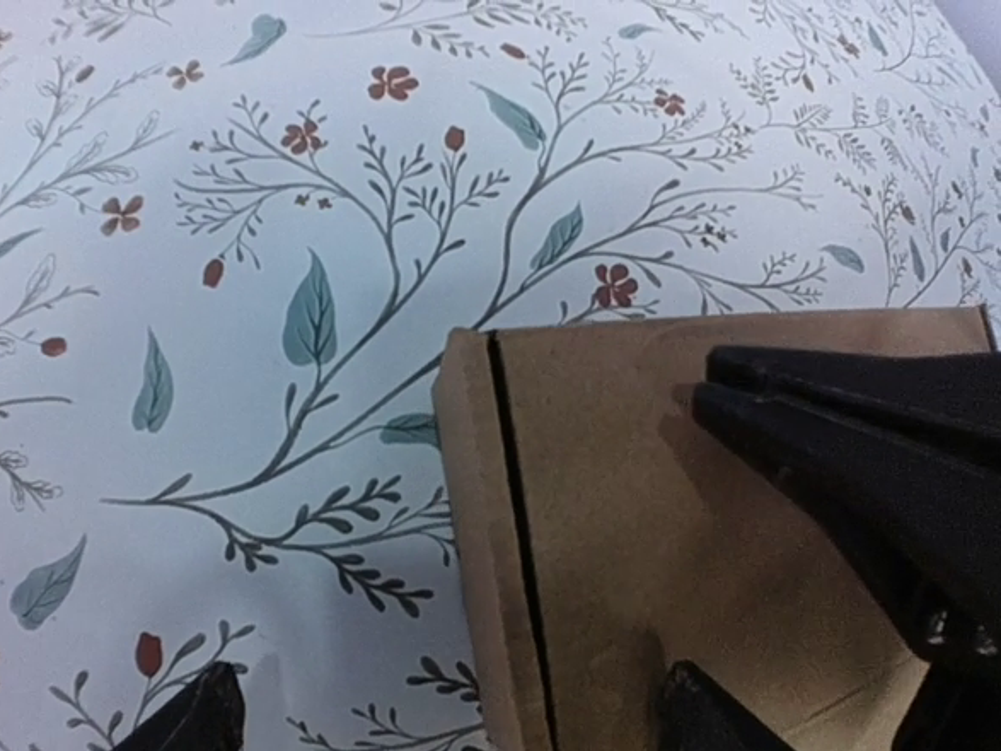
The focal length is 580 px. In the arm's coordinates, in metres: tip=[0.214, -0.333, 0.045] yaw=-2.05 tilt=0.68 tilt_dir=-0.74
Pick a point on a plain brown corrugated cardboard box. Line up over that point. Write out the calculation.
Plain brown corrugated cardboard box: pixel (628, 550)
Going straight down, the gripper lands at: (415, 650)
Error right in the picture ≈ 0.031 m
Error up in the picture ≈ 0.026 m
Picture right, in the arm's axes = (cos(yaw), sin(yaw)) = (cos(-2.05), sin(-2.05)) = (-0.461, -0.887)
Picture up, in the arm's axes = (-sin(yaw), cos(yaw)) = (0.887, -0.461)
Move = error right · picture right + error up · picture up = 0.031 · (-0.461, -0.887) + 0.026 · (0.887, -0.461) = (0.009, -0.039) m
New position = tip + move = (0.214, -0.333) + (0.009, -0.039) = (0.223, -0.372) m
Distance to move = √(0.009² + (-0.039)²) = 0.040 m
Lined up to begin with (within 0.02 m)? 0.040 ≥ 0.02, so no
